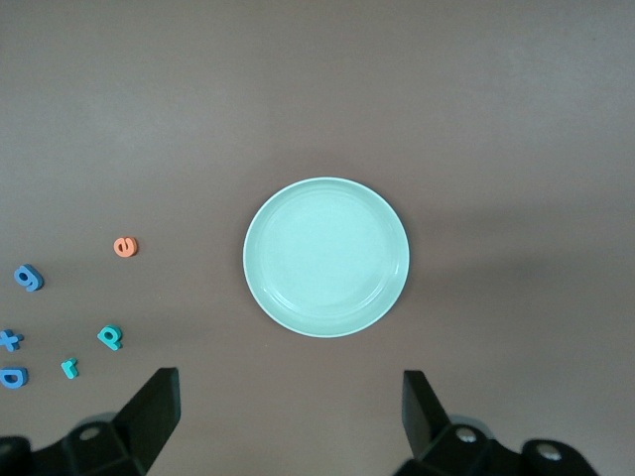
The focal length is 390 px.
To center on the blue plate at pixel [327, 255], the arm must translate right.
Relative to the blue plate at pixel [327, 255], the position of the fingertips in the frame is lower.
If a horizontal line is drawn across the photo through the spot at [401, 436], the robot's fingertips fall above it.
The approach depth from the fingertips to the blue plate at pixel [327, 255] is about 319 millimeters.
